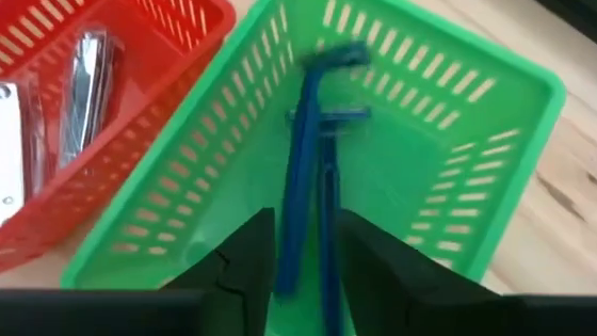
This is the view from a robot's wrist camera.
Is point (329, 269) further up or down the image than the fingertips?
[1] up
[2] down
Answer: [2]
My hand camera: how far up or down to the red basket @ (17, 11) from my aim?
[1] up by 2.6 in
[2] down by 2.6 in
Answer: [1]
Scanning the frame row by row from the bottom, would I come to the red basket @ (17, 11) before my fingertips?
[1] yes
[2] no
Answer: [2]
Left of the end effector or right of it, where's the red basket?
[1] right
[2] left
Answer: [2]
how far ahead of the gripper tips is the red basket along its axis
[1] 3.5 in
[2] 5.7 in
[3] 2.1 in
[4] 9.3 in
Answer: [1]
